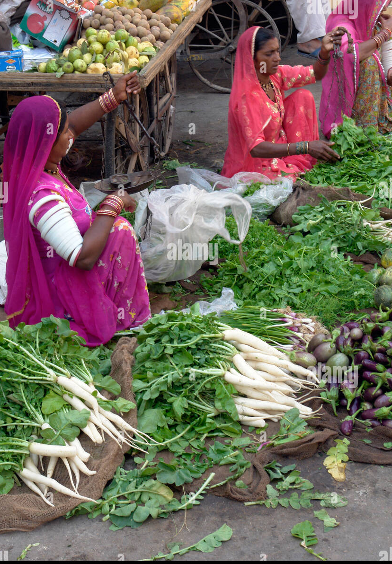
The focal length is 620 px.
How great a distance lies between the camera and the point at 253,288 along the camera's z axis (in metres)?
3.44

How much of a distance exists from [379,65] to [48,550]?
14.4 ft

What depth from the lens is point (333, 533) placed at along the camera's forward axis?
85.6 inches

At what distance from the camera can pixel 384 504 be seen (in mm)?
2290

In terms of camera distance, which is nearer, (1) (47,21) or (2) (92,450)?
(2) (92,450)

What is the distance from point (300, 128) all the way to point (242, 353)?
253cm

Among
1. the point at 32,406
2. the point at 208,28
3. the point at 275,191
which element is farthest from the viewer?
the point at 208,28

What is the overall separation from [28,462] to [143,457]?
0.45 meters

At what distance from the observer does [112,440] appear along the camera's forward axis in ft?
8.16

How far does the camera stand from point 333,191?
13.6ft

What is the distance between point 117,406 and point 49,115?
4.21 ft

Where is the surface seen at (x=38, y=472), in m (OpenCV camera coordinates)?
(-0.60, 0.73, 2.35)

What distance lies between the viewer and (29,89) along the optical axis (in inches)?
162

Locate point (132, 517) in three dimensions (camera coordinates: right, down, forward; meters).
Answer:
(-0.23, 0.86, 2.27)

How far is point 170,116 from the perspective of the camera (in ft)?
20.0

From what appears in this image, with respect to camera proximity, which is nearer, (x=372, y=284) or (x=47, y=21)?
(x=372, y=284)

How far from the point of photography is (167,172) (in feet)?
18.3

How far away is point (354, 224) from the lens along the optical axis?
12.4 ft

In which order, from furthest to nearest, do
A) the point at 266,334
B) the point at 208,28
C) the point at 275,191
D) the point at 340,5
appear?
the point at 208,28, the point at 340,5, the point at 275,191, the point at 266,334

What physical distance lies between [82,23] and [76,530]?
401 centimetres

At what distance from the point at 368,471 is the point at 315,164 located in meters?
2.83

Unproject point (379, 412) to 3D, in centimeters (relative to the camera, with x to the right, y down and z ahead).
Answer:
(77, 54, 258)

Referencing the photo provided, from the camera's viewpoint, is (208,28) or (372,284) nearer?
(372,284)
